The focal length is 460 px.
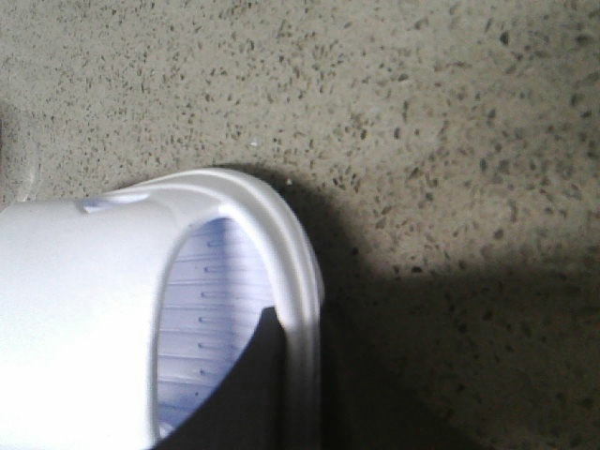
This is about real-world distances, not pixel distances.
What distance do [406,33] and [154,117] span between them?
0.115m

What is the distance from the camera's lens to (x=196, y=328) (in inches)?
6.12

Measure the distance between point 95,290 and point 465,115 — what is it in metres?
0.110

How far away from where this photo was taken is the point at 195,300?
15.4cm

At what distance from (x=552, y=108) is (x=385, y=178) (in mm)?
43

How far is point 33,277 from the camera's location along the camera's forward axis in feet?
0.460

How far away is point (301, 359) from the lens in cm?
9.1

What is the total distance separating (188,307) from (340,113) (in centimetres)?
8.1

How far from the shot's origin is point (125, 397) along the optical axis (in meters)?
0.116

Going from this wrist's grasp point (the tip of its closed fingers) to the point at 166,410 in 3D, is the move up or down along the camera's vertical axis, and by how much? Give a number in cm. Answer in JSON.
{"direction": "down", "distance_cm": 3.2}

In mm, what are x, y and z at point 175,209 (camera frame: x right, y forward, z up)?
(-38, 135, 2)

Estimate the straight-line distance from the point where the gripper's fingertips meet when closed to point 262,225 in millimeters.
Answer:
31

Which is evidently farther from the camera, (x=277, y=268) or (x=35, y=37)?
(x=35, y=37)

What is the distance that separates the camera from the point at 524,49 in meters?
0.108

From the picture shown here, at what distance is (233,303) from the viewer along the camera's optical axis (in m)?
0.149

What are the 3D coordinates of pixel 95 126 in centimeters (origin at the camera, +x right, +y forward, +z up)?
(-10.1, 22.5, 4.3)

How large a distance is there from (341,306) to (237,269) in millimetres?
36

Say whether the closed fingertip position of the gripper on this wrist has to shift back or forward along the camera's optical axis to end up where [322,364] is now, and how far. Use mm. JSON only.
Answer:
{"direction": "back", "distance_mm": 33}

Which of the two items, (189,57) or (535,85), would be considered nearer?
(535,85)

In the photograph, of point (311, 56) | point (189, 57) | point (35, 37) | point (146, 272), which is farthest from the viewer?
point (35, 37)

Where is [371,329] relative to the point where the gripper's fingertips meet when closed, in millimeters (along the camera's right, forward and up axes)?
(18, 11, 0)

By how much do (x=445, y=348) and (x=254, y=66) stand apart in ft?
0.362

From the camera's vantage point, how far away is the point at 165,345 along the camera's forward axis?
15.8 centimetres

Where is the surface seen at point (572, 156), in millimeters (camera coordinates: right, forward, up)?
(59, 101, 13)

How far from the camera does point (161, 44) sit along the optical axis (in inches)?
7.68

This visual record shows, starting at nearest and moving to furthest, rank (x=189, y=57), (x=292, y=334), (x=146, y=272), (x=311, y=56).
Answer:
(x=292, y=334)
(x=146, y=272)
(x=311, y=56)
(x=189, y=57)

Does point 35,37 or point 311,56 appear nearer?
point 311,56
